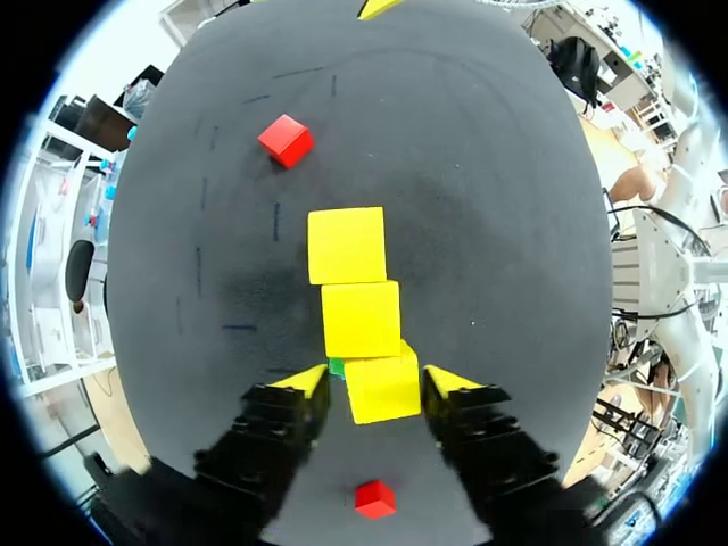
[request] A laser rangefinder at the camera fires one pulse that strikes both the red cube near (x=287, y=139) and the yellow cube near (x=345, y=236). Does the reflection off the red cube near (x=287, y=139) come back earlier?
[reply] No
[request] If the camera may only move in a straight line, which of the red cube near (x=287, y=139) or the yellow cube near (x=345, y=236) is the longer trip to bump?
[reply] The red cube
